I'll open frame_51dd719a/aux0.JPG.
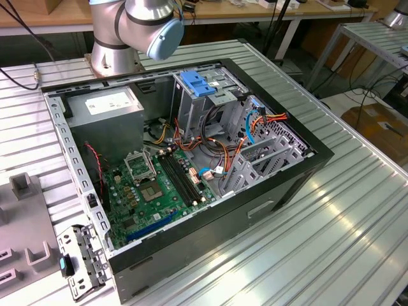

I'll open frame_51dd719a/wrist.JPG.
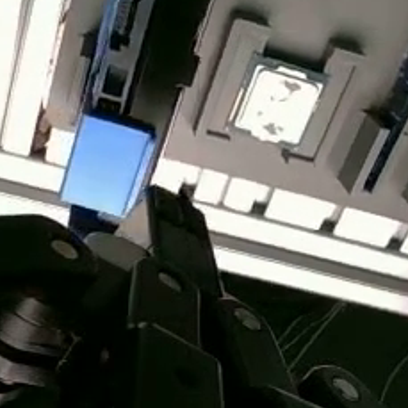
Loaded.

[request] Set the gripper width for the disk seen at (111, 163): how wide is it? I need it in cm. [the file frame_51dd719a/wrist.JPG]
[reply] 2 centimeters
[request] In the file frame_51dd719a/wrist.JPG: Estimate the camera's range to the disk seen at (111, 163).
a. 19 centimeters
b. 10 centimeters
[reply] a. 19 centimeters
